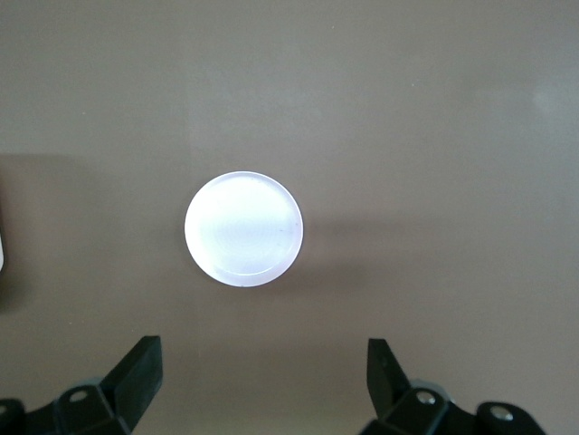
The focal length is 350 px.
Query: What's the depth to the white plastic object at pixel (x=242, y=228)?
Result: From the lens, the white plastic object at pixel (x=242, y=228) is about 0.566 m away.
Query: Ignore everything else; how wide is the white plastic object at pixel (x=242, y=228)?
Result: In reality, the white plastic object at pixel (x=242, y=228) is 0.186 m wide.
